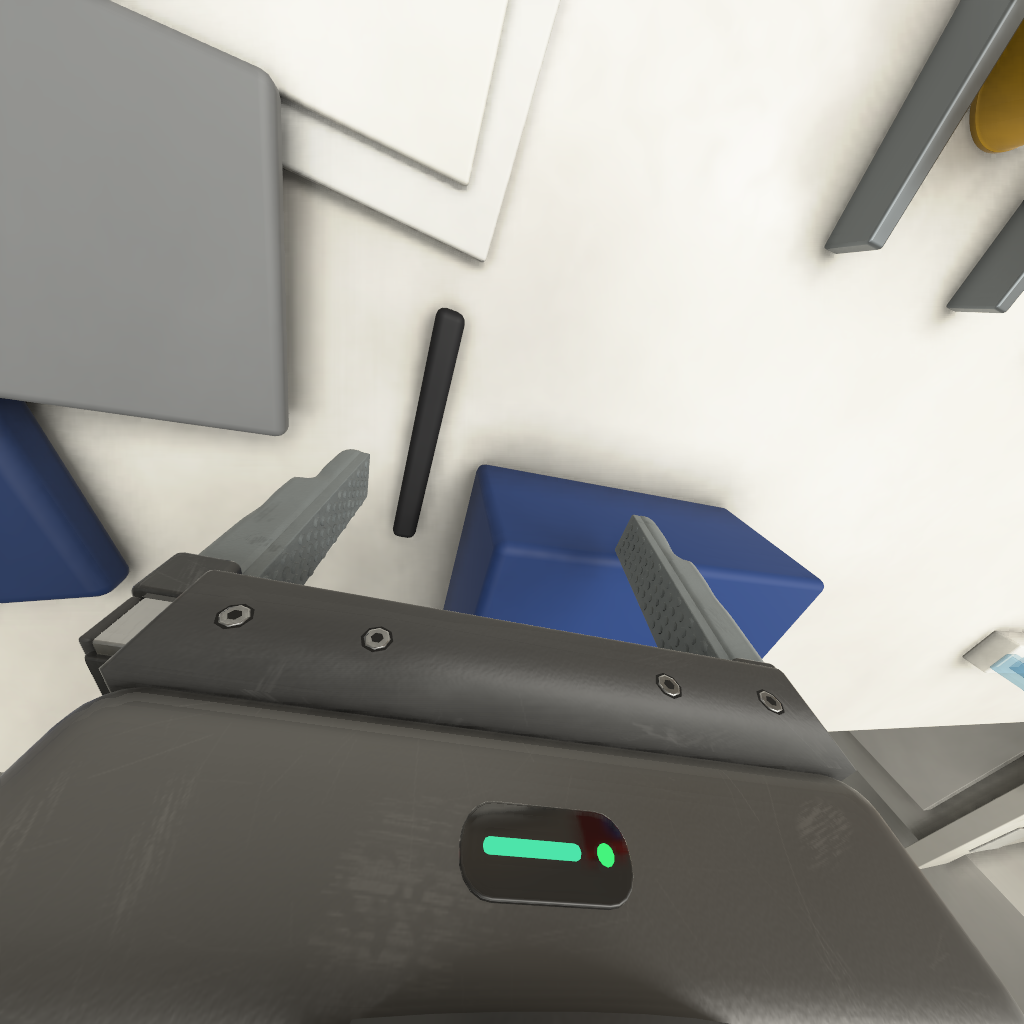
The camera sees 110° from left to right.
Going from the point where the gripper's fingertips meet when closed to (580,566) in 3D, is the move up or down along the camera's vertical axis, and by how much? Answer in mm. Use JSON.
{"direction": "down", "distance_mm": 30}

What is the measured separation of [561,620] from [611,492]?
0.109 m

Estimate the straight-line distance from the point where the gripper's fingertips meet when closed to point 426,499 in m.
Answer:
0.119

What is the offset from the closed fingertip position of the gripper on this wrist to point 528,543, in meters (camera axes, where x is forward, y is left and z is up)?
(0.020, -0.012, -0.018)

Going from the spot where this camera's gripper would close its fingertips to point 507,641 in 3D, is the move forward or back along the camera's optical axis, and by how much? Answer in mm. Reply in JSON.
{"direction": "back", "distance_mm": 90}

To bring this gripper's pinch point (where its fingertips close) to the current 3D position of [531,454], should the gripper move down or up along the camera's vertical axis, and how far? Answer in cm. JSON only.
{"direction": "up", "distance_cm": 3.8}

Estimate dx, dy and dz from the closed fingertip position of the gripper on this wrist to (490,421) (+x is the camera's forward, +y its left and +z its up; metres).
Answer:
(0.083, 0.010, 0.057)

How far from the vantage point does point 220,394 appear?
0.173 meters

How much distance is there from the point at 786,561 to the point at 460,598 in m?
0.218

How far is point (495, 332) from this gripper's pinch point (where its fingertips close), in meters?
0.117

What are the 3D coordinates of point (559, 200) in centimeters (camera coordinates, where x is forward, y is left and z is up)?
(18.3, -2.4, 15.9)

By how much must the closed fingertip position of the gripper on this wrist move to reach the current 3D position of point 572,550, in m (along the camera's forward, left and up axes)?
(0.026, -0.034, -0.022)

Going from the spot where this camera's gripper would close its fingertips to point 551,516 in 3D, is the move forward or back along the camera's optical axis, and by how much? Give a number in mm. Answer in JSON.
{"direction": "forward", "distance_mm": 51}

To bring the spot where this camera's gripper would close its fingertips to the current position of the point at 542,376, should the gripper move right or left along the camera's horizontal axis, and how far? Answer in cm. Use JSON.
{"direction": "right", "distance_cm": 2.3}

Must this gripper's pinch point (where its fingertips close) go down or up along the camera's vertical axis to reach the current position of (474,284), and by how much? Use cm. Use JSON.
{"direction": "up", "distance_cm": 12.1}

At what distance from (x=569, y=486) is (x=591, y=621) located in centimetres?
9.3

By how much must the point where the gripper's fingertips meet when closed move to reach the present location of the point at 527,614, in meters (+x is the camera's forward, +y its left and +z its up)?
(0.038, -0.012, -0.057)

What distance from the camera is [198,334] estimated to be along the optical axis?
0.159m

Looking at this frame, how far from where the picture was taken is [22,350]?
0.147 meters

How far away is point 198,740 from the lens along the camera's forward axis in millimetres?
39
